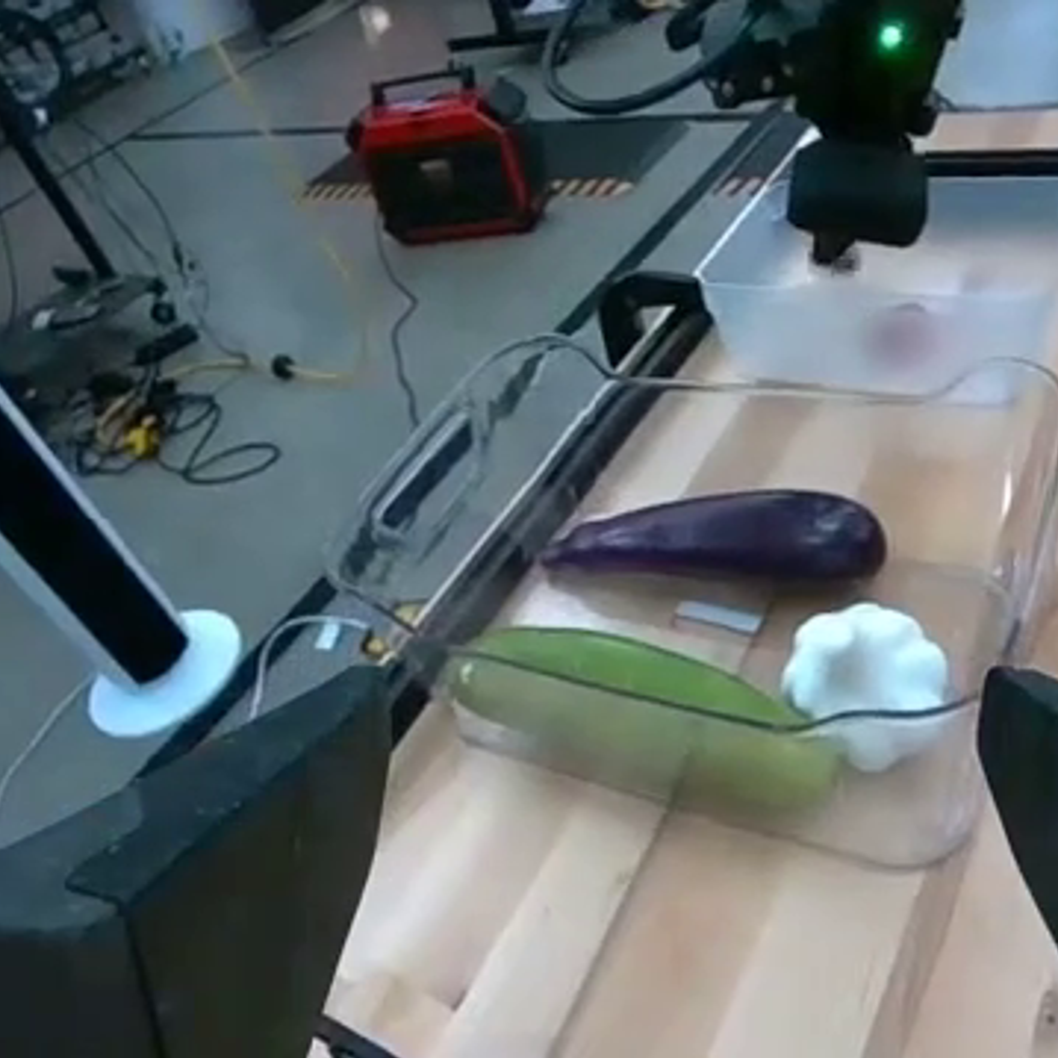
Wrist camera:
Consider two statements: the long green cucumber is to the right of the knobbly white garlic, and the long green cucumber is to the left of the knobbly white garlic. Which statement fails, the second claim or the first claim? the first claim
Going to the knobbly white garlic after the long green cucumber, would the gripper head right or left? right
